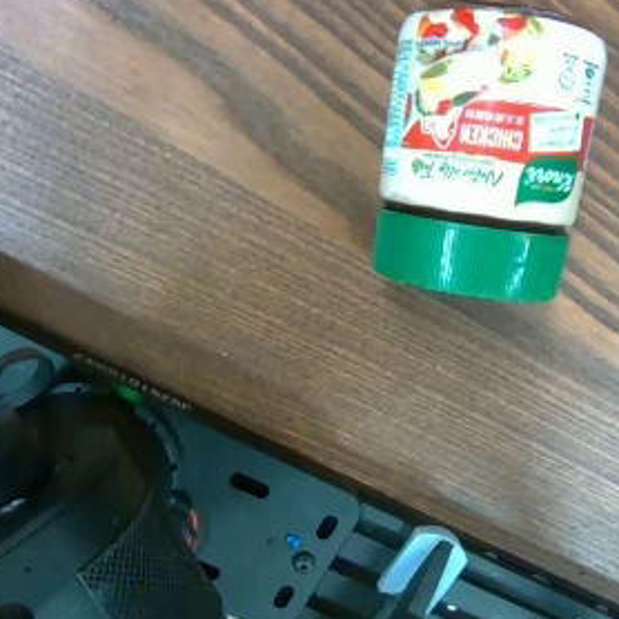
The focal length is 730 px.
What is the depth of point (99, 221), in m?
0.26
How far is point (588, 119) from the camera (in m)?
0.22
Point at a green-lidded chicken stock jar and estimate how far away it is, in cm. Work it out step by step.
Location: (499, 65)
Edge pixels: (387, 136), (585, 164)
Size in pixels = √((585 - 387)² + (164 - 136)²) = 200 px
Real size ≈ 6.2 cm
Depth = focal length × real size / size in pixels = 730 × 6.2 / 200 = 22.6 cm
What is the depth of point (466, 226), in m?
0.22
